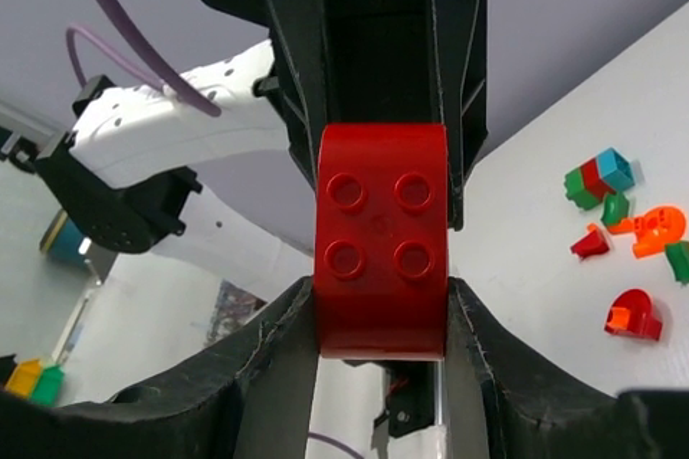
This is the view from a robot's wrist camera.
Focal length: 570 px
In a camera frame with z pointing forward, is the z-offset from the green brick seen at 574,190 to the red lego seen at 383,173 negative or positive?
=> negative
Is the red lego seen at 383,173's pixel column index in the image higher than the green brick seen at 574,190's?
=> no
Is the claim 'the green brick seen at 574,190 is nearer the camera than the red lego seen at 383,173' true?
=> no
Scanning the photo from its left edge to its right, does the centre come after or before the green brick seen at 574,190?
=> before
